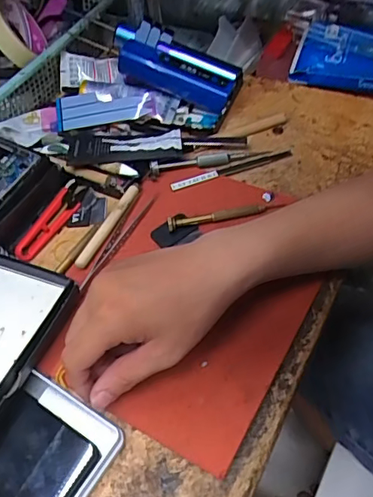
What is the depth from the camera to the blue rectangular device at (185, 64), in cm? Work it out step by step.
Edge pixels: (114, 35), (234, 98)
Real span across the line of sight ≈ 15.2 cm
Span in pixels = √((234 - 114)² + (98 - 35)²) = 136 px
Focal length ≈ 510 px
Depth = focal length · real span / span in pixels = 510 · 15.2 / 136 = 57.0 cm
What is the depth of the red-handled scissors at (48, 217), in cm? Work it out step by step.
Edge pixels: (81, 185), (20, 259)
Real span across the line of sight ≈ 9.6 cm
Span in pixels = √((81 - 20)² + (259 - 185)²) = 96 px
Depth = focal length · real span / span in pixels = 510 · 9.6 / 96 = 51.0 cm
